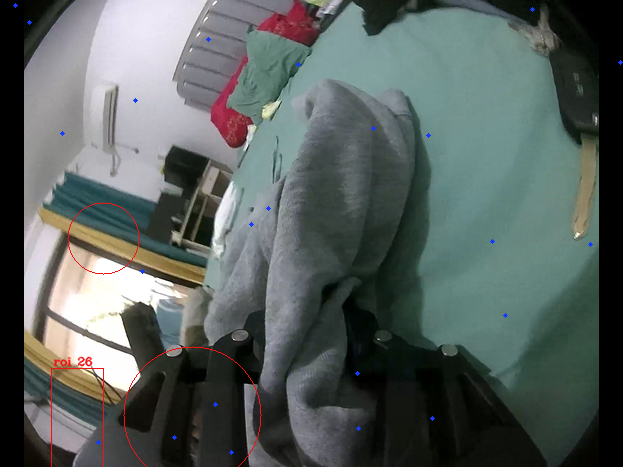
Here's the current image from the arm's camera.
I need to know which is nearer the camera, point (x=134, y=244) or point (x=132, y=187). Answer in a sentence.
Looking at point (x=134, y=244) and point (x=132, y=187), what sits nearer the lens is point (x=134, y=244).
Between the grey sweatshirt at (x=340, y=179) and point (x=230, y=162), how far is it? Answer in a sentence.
Measured point to point, point (x=230, y=162) and the grey sweatshirt at (x=340, y=179) are 2.26 m apart.
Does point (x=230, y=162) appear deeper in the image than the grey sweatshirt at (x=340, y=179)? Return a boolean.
true
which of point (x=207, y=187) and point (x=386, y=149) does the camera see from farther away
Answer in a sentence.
Of point (x=207, y=187) and point (x=386, y=149), the one sitting further away is point (x=207, y=187).
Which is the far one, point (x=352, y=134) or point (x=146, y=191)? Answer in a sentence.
Of the two, point (x=352, y=134) and point (x=146, y=191), the farther is point (x=146, y=191).
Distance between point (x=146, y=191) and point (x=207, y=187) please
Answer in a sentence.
Between point (x=146, y=191) and point (x=207, y=187), the distance is 0.92 m.
